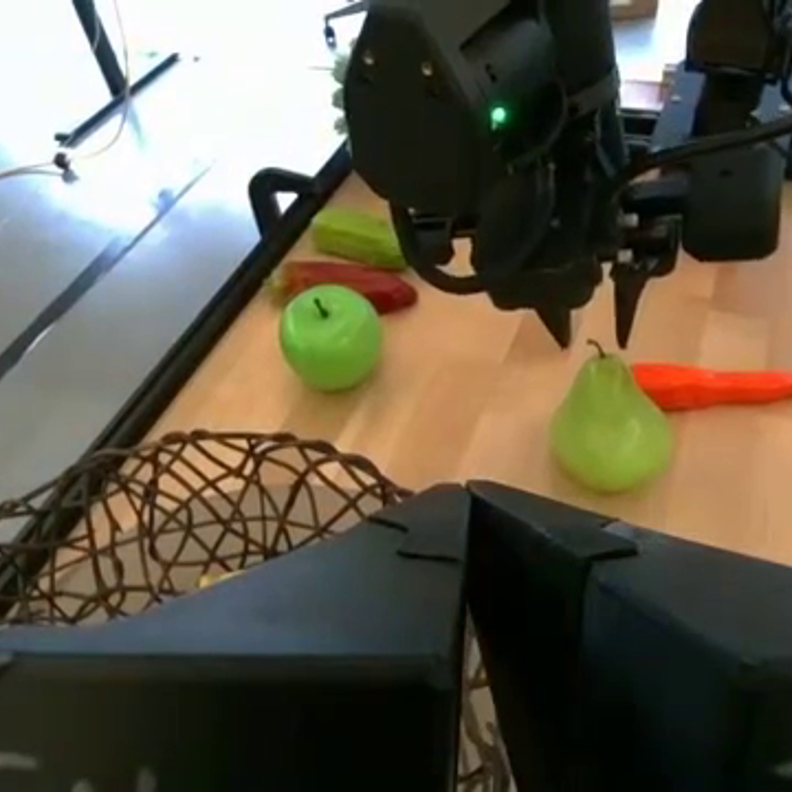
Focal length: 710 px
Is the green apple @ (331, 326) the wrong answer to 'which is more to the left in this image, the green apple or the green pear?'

No.

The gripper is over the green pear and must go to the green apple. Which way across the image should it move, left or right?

Left.

